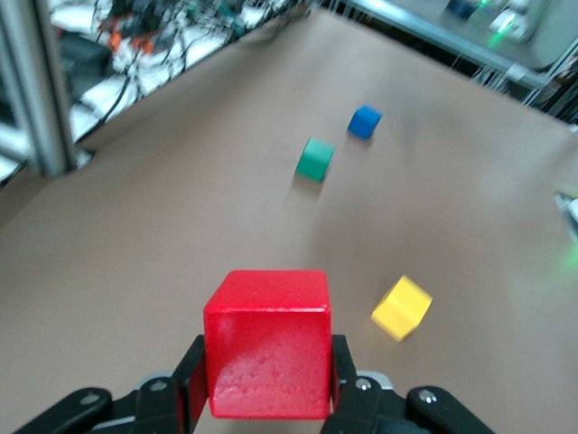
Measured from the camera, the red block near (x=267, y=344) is 5 in away.
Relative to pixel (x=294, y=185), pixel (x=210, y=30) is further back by 11 in.
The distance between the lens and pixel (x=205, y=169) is 22 in.
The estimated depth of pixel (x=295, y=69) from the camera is 35 in.
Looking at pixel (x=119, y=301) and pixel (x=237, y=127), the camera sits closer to pixel (x=119, y=301).
